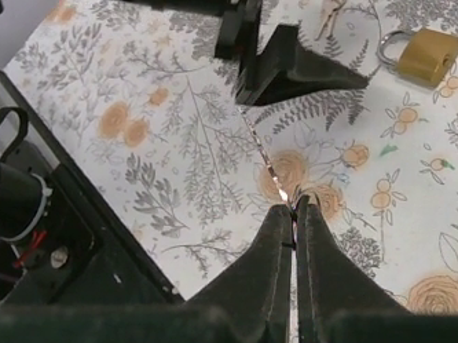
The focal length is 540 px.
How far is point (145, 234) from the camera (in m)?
0.433
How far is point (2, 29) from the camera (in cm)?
70.7
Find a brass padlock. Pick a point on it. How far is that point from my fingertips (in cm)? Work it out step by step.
Where the fingertips would meet: at (296, 216), depth ≈ 14.9 cm
Brass padlock: at (431, 51), depth ≈ 35.8 cm
Forward = object depth − fingertip depth = 35.8 − 14.9 = 20.9 cm
Right of the fingertips ≈ 8.7 cm
Down from the fingertips ≈ -8.2 cm
Straight-line distance = √(forward² + right² + down²) = √(20.9² + 8.7² + (-8.2)²) = 24.1 cm
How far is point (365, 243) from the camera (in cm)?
33.8
